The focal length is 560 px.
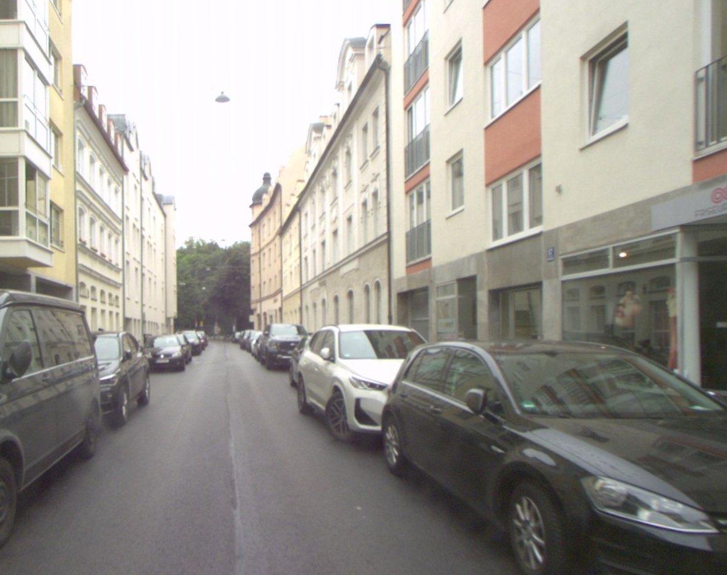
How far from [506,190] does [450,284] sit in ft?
11.0

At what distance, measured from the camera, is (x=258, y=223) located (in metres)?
76.0

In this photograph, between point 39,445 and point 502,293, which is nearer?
point 39,445

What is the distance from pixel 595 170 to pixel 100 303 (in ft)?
66.0

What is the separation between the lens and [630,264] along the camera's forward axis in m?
11.3

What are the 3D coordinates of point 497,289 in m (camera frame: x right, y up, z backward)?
(2.67, -0.08, -13.36)

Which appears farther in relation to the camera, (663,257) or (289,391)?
(289,391)

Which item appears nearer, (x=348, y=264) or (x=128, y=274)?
(x=348, y=264)

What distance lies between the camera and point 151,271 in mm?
41218

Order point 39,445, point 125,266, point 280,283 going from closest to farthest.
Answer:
point 39,445, point 125,266, point 280,283

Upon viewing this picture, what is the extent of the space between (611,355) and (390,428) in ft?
20.5

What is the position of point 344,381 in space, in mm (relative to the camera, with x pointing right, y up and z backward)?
(-317, -1276, -7700)

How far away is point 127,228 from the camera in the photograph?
30.9 meters

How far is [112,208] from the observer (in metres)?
27.0

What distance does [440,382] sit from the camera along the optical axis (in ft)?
17.1

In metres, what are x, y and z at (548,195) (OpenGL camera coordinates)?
(3.10, 1.61, -11.54)

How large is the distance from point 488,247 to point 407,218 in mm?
5788

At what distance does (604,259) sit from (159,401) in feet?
30.3

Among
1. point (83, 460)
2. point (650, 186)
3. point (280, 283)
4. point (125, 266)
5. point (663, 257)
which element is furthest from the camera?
point (280, 283)

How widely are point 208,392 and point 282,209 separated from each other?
46.9 metres

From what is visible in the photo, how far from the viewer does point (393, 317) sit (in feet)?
67.0

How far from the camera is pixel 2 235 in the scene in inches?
490

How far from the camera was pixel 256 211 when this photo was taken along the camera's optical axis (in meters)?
76.9
